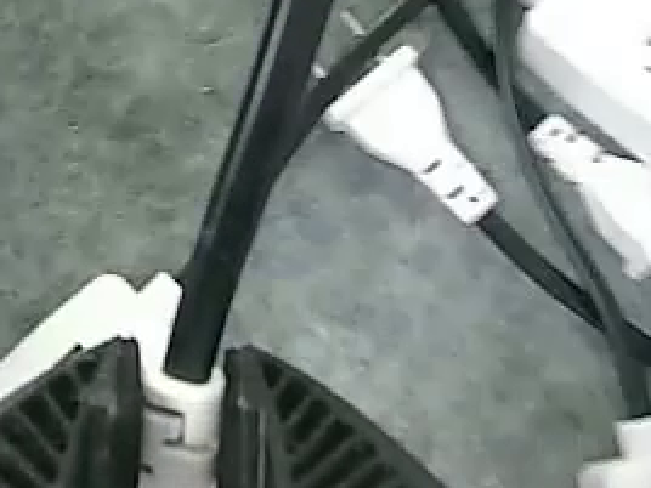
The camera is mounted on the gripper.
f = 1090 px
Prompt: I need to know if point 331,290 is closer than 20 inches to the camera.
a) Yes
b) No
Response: a

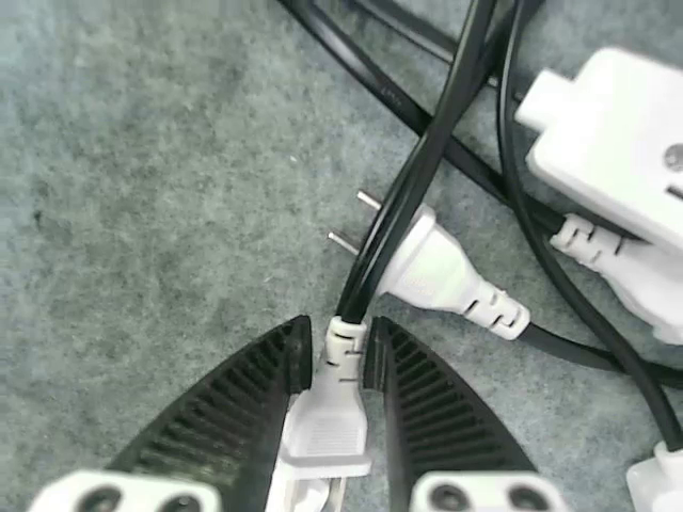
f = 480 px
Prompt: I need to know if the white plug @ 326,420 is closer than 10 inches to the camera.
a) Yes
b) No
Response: a

